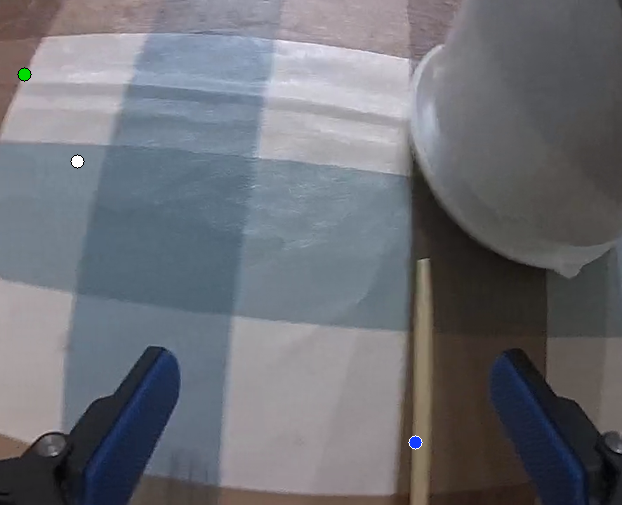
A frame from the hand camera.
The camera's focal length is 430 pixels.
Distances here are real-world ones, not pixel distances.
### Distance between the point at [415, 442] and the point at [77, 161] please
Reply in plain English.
Close to 17.2 cm.

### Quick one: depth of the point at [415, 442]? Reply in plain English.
About 14.3 cm from the camera.

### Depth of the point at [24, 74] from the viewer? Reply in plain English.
Its depth is about 16.7 cm.

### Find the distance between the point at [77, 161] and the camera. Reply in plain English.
It's 15.9 cm away.

